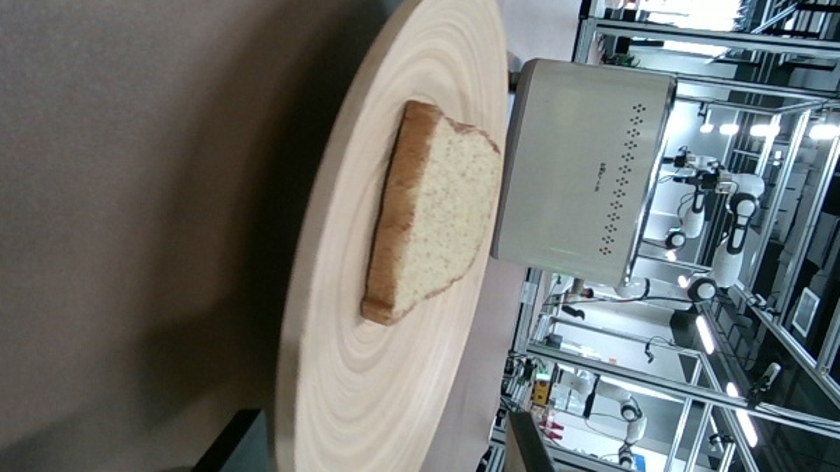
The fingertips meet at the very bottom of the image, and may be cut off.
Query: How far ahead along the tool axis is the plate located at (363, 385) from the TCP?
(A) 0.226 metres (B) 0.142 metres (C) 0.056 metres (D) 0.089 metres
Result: B
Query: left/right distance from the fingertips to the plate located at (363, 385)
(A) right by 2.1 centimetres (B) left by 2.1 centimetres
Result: B
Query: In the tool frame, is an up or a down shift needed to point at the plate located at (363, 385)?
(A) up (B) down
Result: B
